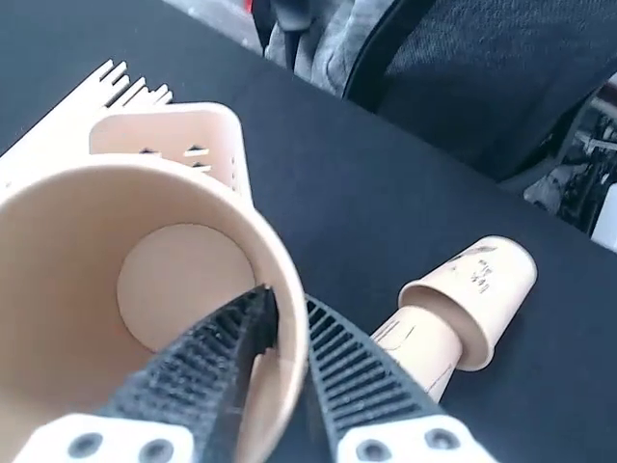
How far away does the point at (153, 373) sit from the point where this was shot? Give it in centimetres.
9.2 centimetres
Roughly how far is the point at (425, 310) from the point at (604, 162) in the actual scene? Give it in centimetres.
103.9 centimetres
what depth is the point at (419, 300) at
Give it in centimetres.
32.1 centimetres
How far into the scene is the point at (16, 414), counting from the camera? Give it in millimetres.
128 millimetres
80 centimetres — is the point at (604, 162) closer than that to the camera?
no
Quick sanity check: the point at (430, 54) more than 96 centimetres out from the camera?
no
